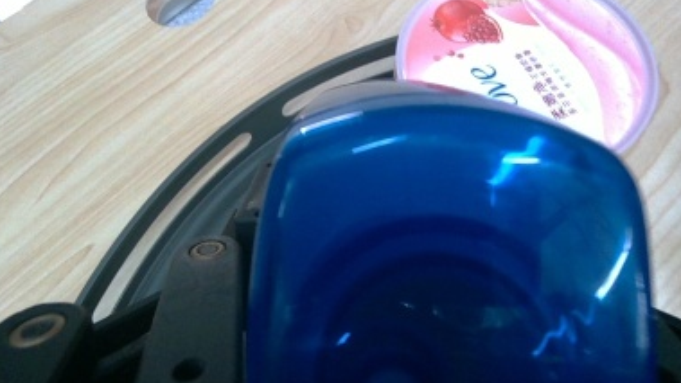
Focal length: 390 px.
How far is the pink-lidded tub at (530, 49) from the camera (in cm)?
14.4
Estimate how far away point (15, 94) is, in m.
0.254
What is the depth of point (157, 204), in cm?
18.0
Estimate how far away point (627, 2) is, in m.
0.243
